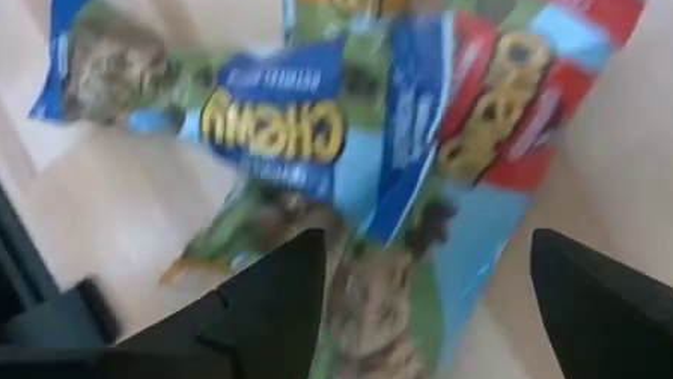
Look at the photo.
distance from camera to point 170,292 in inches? 6.9
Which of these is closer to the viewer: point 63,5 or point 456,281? point 456,281
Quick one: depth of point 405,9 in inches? 4.3
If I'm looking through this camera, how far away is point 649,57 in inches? 4.1
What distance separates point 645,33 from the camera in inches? 4.1
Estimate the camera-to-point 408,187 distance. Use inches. 3.8
